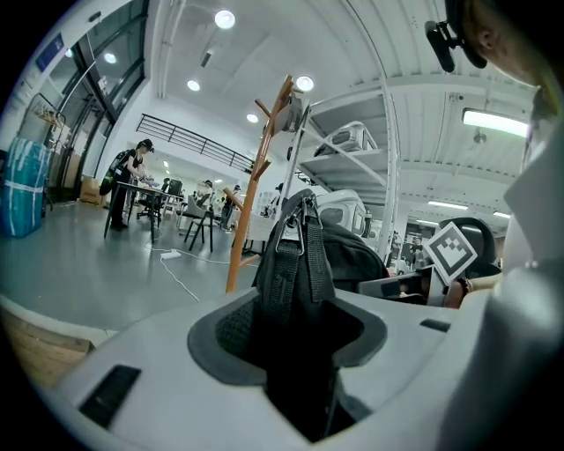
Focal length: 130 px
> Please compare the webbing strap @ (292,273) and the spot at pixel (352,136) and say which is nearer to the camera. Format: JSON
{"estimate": "webbing strap @ (292,273)"}
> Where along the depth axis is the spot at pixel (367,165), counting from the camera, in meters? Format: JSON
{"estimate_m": 0.632}
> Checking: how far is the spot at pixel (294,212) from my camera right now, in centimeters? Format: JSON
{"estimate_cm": 10.6}
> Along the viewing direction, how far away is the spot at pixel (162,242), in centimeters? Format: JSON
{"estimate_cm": 160.2}
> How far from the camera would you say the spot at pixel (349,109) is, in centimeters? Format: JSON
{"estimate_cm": 67.1}
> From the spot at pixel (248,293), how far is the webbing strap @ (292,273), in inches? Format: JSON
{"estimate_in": 1.4}
